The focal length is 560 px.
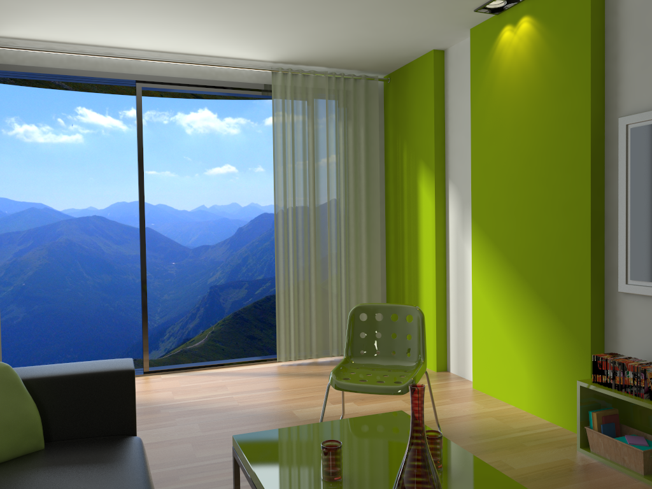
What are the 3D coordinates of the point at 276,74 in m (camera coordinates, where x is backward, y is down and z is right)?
(-4.91, -1.48, -0.44)

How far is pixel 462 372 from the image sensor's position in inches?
177

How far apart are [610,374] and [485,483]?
52.2 inches

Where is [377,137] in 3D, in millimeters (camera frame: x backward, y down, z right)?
(-5229, -994, 481)

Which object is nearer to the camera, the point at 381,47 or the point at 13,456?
the point at 13,456

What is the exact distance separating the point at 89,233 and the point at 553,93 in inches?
350

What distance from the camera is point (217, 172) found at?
35.8 feet

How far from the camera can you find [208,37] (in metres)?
4.19

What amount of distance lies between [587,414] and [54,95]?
32.4 feet

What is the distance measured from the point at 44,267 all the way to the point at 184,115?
372 centimetres

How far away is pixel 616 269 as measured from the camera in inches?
122

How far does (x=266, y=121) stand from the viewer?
11.0 metres

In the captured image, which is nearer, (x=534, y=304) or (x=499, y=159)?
(x=534, y=304)

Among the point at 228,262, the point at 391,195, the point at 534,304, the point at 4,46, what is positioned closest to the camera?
the point at 534,304

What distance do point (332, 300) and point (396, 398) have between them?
1.39m

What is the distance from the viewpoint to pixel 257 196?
11.0m

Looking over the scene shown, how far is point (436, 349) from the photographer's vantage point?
4.65 metres

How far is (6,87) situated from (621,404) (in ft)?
33.2

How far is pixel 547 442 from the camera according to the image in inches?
124

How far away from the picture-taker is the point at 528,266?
11.8 ft

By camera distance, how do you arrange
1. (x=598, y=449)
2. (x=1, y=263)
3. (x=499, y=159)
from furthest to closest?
(x=1, y=263), (x=499, y=159), (x=598, y=449)

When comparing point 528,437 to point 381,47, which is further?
point 381,47

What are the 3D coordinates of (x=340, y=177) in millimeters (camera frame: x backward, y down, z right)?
(-5150, -613, 136)
